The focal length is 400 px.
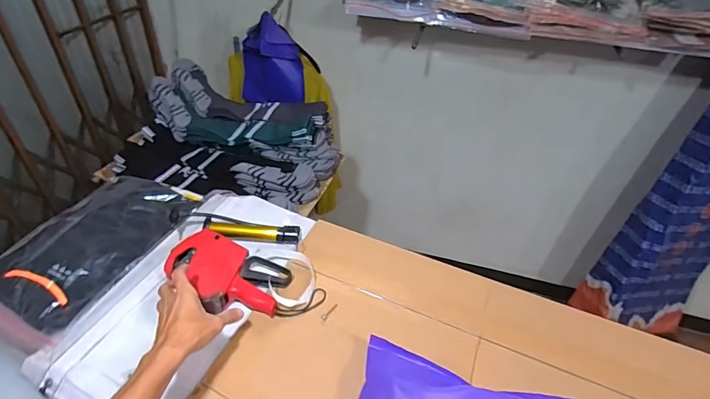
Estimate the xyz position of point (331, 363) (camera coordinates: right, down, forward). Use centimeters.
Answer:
(-3.7, 25.3, 62.5)

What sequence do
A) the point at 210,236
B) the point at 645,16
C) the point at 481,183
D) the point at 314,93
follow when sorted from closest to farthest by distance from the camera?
the point at 210,236 → the point at 645,16 → the point at 314,93 → the point at 481,183

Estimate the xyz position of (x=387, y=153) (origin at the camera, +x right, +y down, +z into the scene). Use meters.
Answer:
(0.149, -0.211, 1.852)

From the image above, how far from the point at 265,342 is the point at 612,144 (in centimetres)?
151.5

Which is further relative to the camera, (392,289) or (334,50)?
(334,50)

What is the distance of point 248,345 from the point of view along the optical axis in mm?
636

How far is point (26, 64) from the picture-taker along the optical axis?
1476 mm

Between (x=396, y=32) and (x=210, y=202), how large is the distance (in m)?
1.030

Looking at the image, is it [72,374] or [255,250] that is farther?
[255,250]

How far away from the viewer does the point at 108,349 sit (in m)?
0.626

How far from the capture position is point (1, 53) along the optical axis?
1.401m

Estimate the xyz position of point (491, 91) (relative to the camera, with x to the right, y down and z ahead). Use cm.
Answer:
(54.4, -43.4, 163.1)

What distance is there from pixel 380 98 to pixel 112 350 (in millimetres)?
1377

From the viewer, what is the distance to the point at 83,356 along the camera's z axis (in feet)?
1.979

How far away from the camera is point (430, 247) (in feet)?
6.546

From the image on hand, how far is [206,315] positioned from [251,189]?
0.512 m

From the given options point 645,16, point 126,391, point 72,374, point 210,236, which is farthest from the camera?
point 645,16

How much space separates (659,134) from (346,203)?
1265 millimetres

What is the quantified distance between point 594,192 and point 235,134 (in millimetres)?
1417

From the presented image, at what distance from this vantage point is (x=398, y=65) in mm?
1622

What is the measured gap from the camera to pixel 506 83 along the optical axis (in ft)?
5.245

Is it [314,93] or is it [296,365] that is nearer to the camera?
[296,365]

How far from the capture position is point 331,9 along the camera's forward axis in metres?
1.582
